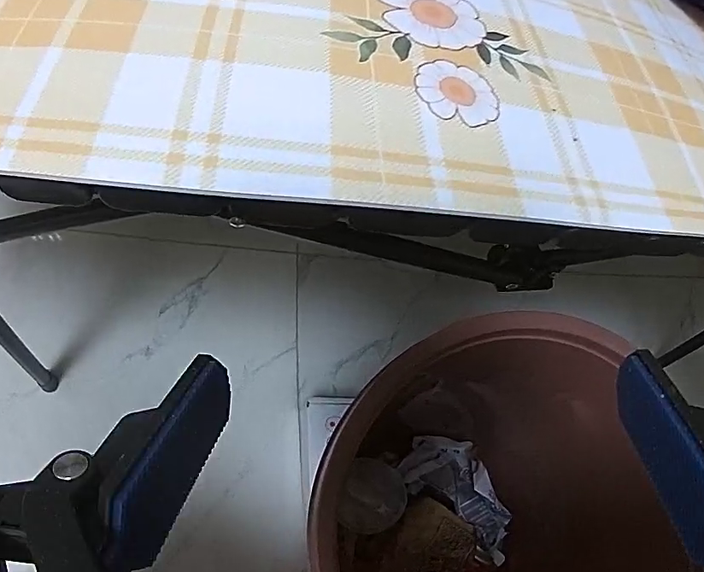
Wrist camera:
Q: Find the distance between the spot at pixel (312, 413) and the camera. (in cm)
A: 58.9 centimeters.
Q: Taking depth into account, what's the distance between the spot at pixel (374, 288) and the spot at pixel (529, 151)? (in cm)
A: 54.4 centimeters.
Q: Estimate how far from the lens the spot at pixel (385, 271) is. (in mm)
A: 695 millimeters.
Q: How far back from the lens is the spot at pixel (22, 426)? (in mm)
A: 497 millimeters.
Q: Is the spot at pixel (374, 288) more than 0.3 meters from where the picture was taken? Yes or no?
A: Yes.
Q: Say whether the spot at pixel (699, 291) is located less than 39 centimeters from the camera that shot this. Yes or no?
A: No.
